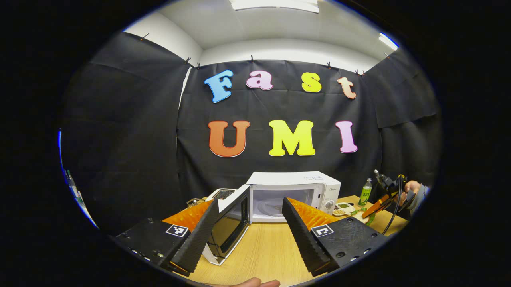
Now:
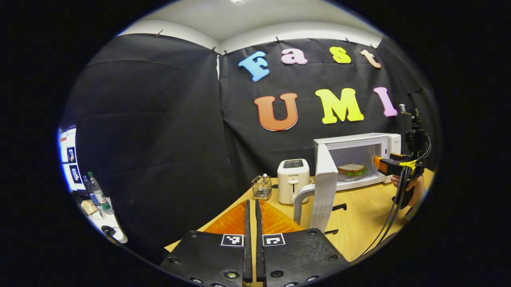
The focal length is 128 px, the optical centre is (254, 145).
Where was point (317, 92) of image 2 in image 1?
[271, 123]
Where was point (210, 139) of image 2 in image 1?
[161, 156]
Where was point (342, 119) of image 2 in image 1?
[291, 153]
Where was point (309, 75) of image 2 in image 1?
[269, 103]
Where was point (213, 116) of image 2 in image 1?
[168, 133]
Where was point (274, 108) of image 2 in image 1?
[225, 134]
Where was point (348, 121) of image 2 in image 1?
[297, 156]
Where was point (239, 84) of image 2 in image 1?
[199, 103]
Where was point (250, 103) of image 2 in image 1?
[204, 125]
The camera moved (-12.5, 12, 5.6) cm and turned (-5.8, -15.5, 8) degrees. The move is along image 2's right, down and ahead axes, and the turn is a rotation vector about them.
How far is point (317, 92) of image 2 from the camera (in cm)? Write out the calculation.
In image 1: (271, 123)
Lens distortion: too large to triangulate
Depth ~ 76.1 cm
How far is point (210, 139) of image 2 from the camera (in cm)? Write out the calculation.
In image 1: (161, 156)
Lens distortion: too large to triangulate
Depth ~ 80.4 cm
